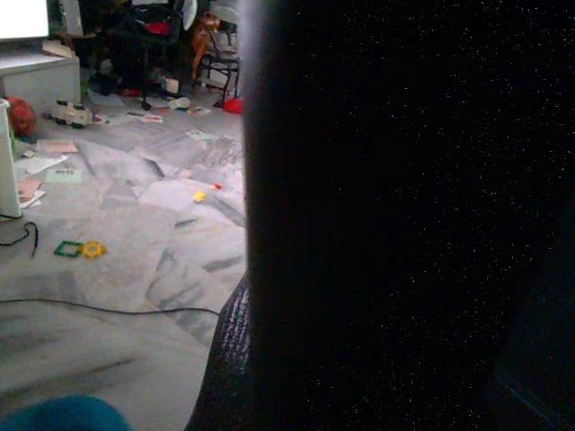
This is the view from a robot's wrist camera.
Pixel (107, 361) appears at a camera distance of 897 millimetres.
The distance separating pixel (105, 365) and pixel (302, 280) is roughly 998 millimetres.
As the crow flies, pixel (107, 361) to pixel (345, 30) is 1032 millimetres.
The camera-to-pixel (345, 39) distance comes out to 49 millimetres.
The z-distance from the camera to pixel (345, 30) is 49 millimetres.
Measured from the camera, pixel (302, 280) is 62 millimetres away.
